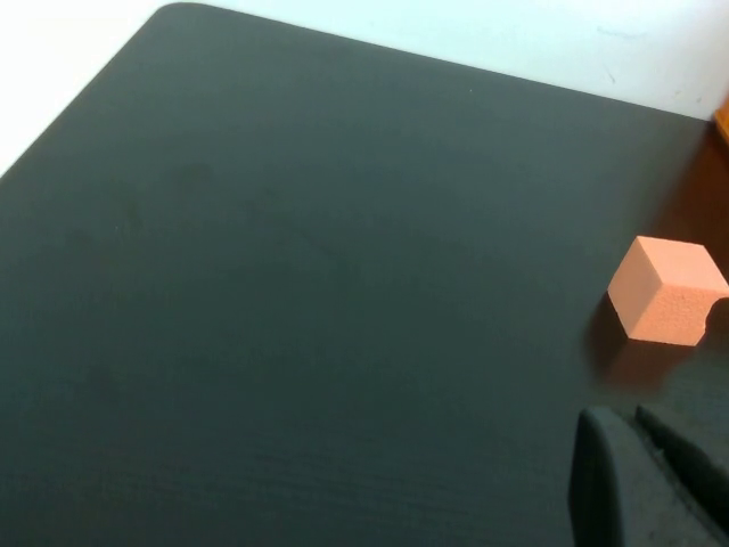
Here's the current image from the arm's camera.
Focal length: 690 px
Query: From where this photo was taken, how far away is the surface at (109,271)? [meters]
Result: 0.303 m
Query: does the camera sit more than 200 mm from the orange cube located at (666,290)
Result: yes
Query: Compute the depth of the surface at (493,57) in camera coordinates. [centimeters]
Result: 56.3 cm
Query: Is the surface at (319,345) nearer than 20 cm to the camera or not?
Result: no
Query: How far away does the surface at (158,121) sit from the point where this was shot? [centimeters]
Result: 40.5 cm
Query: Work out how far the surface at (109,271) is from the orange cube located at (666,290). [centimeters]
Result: 25.1 cm
